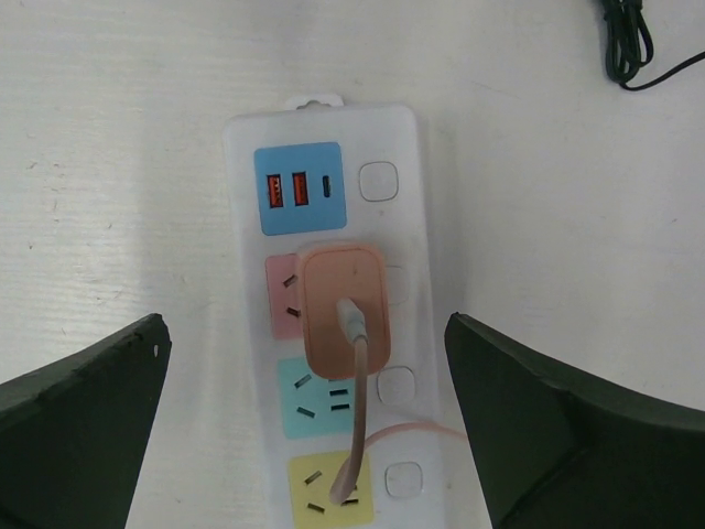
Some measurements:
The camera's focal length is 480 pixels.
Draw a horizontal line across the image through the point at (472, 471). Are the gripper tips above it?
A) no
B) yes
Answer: B
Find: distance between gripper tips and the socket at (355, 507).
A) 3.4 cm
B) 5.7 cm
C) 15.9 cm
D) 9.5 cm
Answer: D
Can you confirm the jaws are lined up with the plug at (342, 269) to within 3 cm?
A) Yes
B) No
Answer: A
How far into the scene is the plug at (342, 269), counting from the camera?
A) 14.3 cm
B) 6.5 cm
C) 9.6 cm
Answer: A
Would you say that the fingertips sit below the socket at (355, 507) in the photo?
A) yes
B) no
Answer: B
